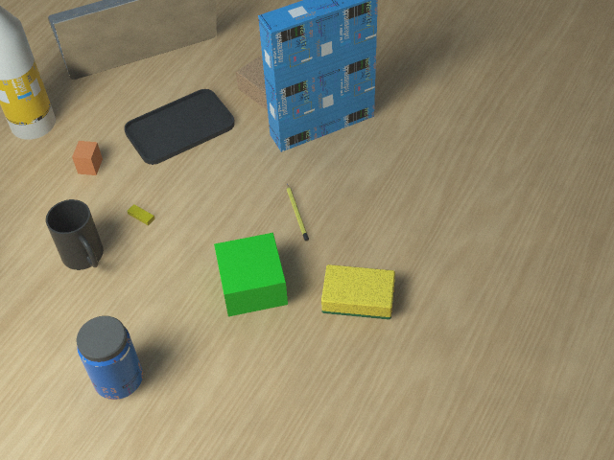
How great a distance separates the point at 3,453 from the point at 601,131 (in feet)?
3.91

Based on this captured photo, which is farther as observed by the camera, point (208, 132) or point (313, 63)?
point (208, 132)

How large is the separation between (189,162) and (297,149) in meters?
0.20

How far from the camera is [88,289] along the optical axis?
5.030ft

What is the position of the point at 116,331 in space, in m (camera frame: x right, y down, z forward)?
(-0.279, 0.148, 1.328)

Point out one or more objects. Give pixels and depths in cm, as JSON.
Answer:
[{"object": "jar", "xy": [109, 357], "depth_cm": 131.0}, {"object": "pencil", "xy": [297, 214], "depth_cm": 160.7}]

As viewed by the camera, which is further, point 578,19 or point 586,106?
point 578,19

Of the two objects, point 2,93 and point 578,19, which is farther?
point 578,19

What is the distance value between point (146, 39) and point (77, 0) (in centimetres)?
29.3

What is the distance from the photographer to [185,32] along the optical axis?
1856 mm

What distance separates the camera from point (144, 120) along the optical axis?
69.76 inches

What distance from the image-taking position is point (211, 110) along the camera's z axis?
1.78 metres

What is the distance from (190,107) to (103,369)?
647 millimetres

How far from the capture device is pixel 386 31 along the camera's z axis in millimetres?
1912

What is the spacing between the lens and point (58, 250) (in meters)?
1.54

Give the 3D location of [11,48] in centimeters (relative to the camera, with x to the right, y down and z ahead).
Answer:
(-51.7, -31.9, 158.9)

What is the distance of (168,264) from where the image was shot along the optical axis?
5.119 ft

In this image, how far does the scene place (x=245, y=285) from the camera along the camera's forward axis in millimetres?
1446
